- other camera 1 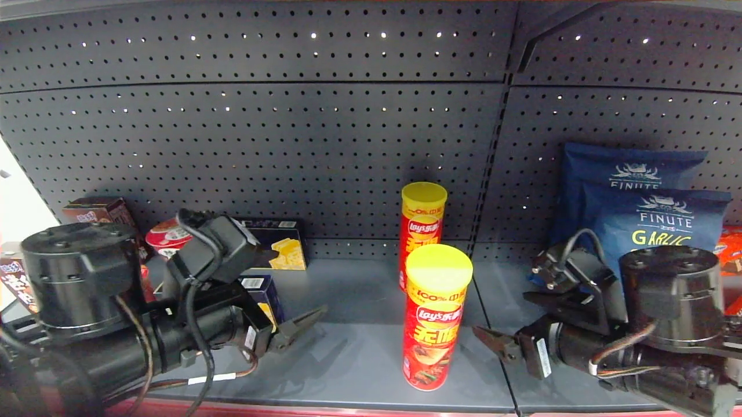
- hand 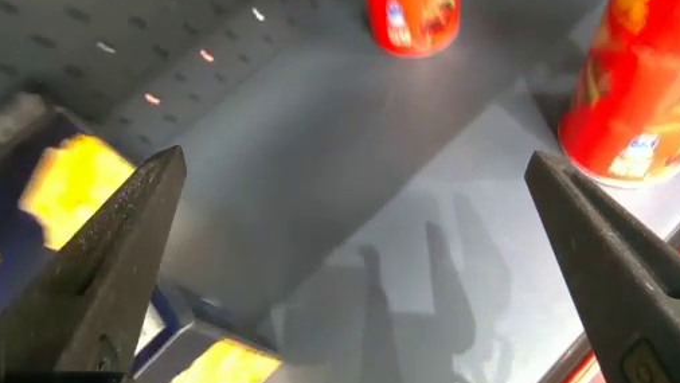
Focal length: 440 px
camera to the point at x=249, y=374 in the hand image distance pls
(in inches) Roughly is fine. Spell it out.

eight inches

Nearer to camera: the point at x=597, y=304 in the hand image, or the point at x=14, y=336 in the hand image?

the point at x=14, y=336 in the hand image

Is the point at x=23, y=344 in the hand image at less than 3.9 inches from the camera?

yep

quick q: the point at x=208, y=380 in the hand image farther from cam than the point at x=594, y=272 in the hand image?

yep

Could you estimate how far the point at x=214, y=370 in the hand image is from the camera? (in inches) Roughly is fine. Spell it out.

seven inches

